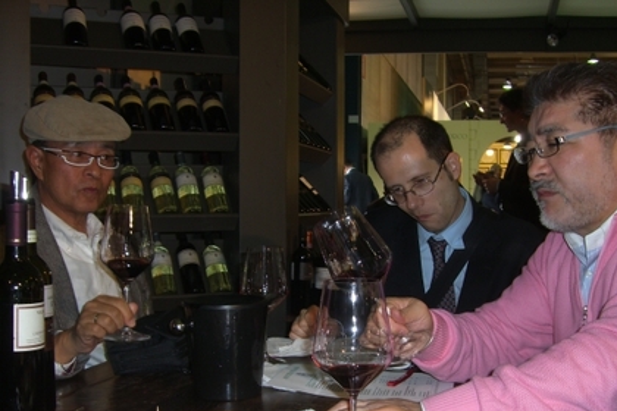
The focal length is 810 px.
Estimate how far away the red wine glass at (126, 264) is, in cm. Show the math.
Endpoints: (126, 204), (126, 341)
True size ≈ 23.7 cm
Apparent size = 341 − 204 = 137 px
Distance = focal length × true size / apparent size = 810 × 23.7 / 137 = 140.1 cm
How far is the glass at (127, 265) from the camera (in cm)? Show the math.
Endpoints: (126, 204), (126, 342)
True size ≈ 23.8 cm
Apparent size = 342 − 204 = 138 px
Distance = focal length × true size / apparent size = 810 × 23.8 / 138 = 139.7 cm
